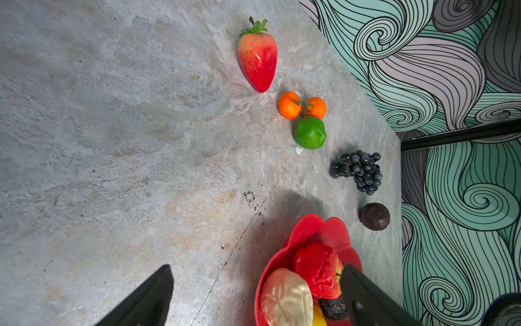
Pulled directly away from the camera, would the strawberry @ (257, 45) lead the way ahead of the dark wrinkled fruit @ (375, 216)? No
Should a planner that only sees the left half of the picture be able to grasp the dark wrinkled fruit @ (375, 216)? No
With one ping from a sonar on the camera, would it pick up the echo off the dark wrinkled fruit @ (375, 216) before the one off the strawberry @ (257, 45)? No
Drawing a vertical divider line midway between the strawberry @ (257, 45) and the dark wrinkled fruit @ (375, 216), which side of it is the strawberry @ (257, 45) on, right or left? Left
